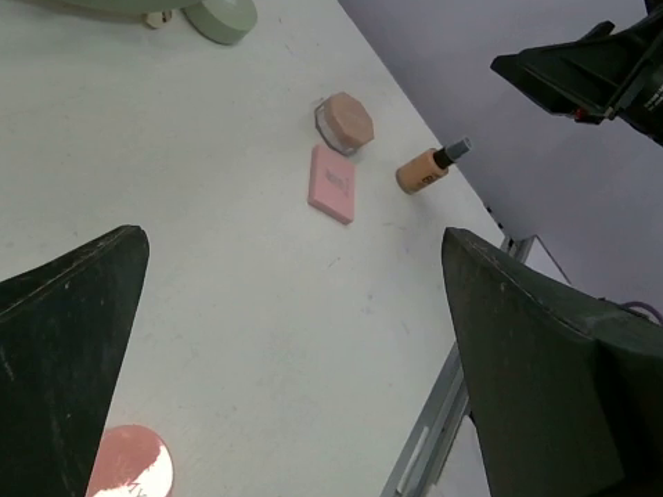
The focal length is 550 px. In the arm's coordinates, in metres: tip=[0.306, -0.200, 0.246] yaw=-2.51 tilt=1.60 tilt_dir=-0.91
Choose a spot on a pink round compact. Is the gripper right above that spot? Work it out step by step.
Pink round compact: at (132, 474)
Going straight down, the gripper lands at: (20, 429)
Error right in the image ~ 0.060 m
Error up in the image ~ -0.014 m
Image right, in the arm's axes = (cos(yaw), sin(yaw)) = (cos(-2.51), sin(-2.51)) = (-0.807, -0.590)
Image up, in the arm's axes = (-sin(yaw), cos(yaw)) = (0.590, -0.807)
Move = error right * image right + error up * image up = 0.060 * (-0.807, -0.590) + (-0.014) * (0.590, -0.807) = (-0.057, -0.024) m
Goal = tip + move = (0.306, -0.200) + (-0.057, -0.024) = (0.249, -0.224) m
Distance to move = sqrt((-0.057)**2 + (-0.024)**2) = 0.062 m
Lined up (within 0.02 m)? 0.062 >= 0.02, so no
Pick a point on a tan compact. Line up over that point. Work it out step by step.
Tan compact: at (343, 123)
Going straight down, the gripper lands at: (20, 429)
Error right in the image ~ 0.205 m
Error up in the image ~ 0.343 m
Image right, in the arm's axes = (cos(yaw), sin(yaw)) = (cos(-2.51), sin(-2.51)) = (-0.807, -0.590)
Image up, in the arm's axes = (-sin(yaw), cos(yaw)) = (0.590, -0.807)
Move = error right * image right + error up * image up = 0.205 * (-0.807, -0.590) + 0.343 * (0.590, -0.807) = (0.037, -0.398) m
Goal = tip + move = (0.306, -0.200) + (0.037, -0.398) = (0.343, -0.598) m
Distance to move = sqrt(0.037**2 + (-0.398)**2) = 0.400 m
Lined up before moving (within 0.02 m)? 0.400 >= 0.02, so no
